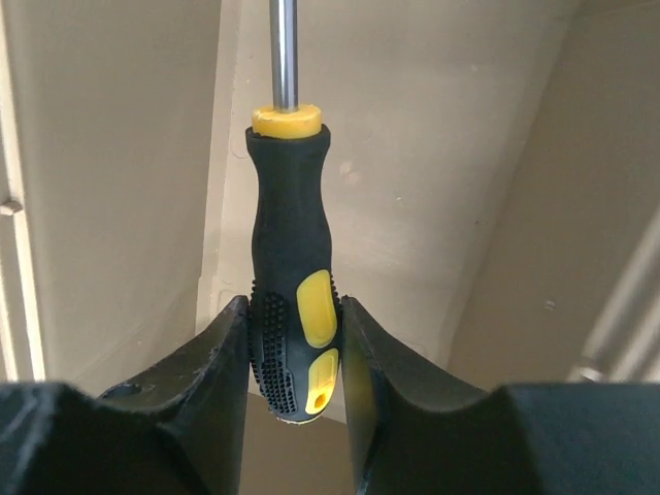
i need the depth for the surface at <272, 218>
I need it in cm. Around 11.5 cm.
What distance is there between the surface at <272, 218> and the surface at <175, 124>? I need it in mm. Around 159 mm.
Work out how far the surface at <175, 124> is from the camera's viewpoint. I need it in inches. About 9.6 in.
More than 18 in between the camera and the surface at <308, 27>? No.
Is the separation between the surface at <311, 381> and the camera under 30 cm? Yes.
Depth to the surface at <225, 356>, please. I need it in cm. The camera is 9.3 cm from the surface at <225, 356>.
